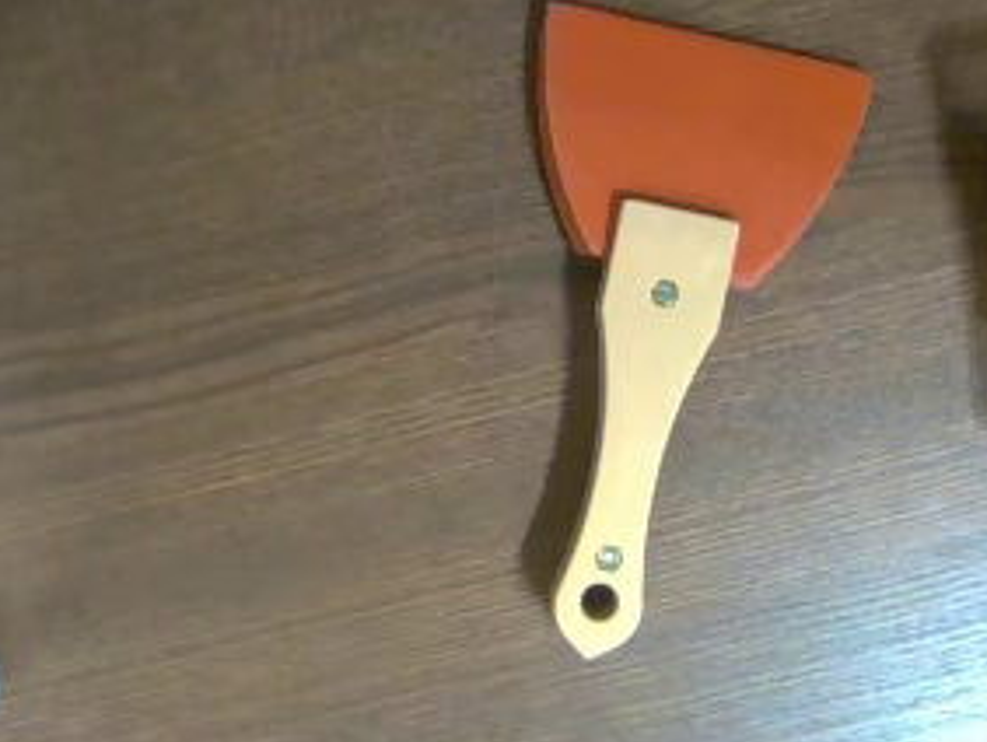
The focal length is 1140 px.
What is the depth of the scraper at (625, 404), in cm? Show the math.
Real span: about 17.9 cm
Edge pixels: (570, 644), (710, 37)
Span in the image = sqrt((710 - 570)^2 + (644 - 37)^2) = 623 px
Distance = focal length * real span / span in the image = 1140 * 17.9 / 623 = 32.8 cm
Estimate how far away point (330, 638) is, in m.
0.334
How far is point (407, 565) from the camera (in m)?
0.335
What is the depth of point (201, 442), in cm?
33.5
